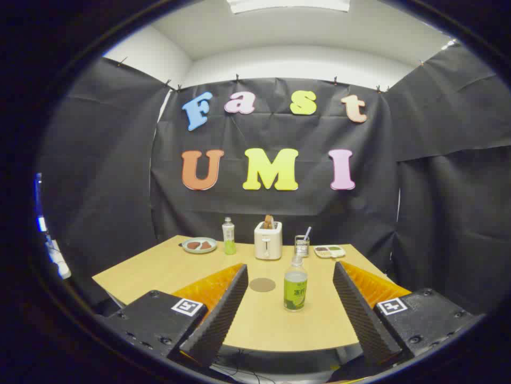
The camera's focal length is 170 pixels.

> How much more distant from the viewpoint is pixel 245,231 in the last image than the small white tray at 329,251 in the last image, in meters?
0.288 m
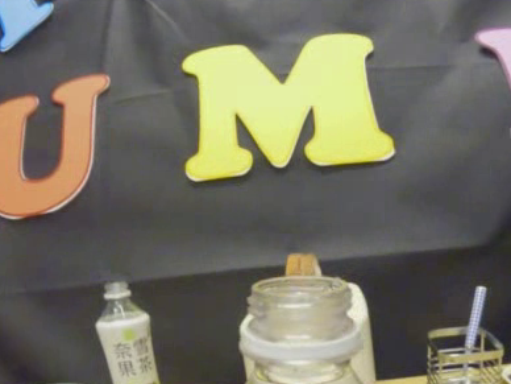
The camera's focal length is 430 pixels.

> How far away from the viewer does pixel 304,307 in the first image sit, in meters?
0.366 m
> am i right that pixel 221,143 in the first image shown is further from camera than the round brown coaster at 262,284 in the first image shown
Yes
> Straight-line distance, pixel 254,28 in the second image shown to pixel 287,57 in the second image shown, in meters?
0.102 m
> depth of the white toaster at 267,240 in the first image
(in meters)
0.728 m
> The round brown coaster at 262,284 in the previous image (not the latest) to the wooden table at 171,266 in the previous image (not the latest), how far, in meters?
0.396 m
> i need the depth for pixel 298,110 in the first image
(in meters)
1.042 m
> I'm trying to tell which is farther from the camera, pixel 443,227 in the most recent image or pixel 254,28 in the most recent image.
Pixel 254,28 in the most recent image
